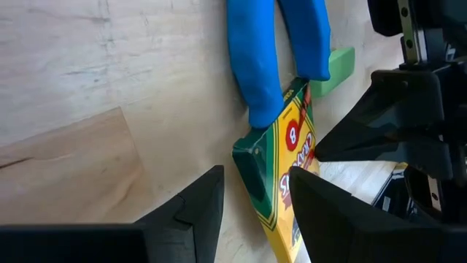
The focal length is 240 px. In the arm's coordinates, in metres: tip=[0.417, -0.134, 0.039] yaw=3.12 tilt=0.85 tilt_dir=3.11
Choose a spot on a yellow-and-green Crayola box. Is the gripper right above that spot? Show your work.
Yellow-and-green Crayola box: at (274, 148)
Going straight down, the gripper lands at: (252, 172)
Error right in the image ~ 0.020 m
Error up in the image ~ 0.006 m
Image right, in the arm's axes = (cos(yaw), sin(yaw)) = (cos(3.12), sin(3.12)) = (-1.000, 0.022)
Image up, in the arm's axes = (-sin(yaw), cos(yaw)) = (-0.022, -1.000)
Move = error right * image right + error up * image up = 0.020 * (-1.000, 0.022) + 0.006 * (-0.022, -1.000) = (-0.020, -0.006) m
Goal = tip + move = (0.417, -0.134) + (-0.020, -0.006) = (0.397, -0.140) m
Length of the move = sqrt((-0.020)**2 + (-0.006)**2) = 0.021 m
Lined up (within 0.02 m)? 0.021 >= 0.02, so no
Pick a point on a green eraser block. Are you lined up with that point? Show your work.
Green eraser block: at (343, 55)
Going straight down, the gripper lands at: (252, 172)
Error right in the image ~ 0.107 m
Error up in the image ~ 0.050 m
Image right, in the arm's axes = (cos(yaw), sin(yaw)) = (cos(3.12), sin(3.12)) = (-1.000, 0.022)
Image up, in the arm's axes = (-sin(yaw), cos(yaw)) = (-0.022, -1.000)
Move = error right * image right + error up * image up = 0.107 * (-1.000, 0.022) + 0.050 * (-0.022, -1.000) = (-0.108, -0.048) m
Goal = tip + move = (0.417, -0.134) + (-0.108, -0.048) = (0.309, -0.182) m
Length of the move = sqrt((-0.108)**2 + (-0.048)**2) = 0.118 m
Lined up (within 0.02 m)? 0.118 >= 0.02, so no
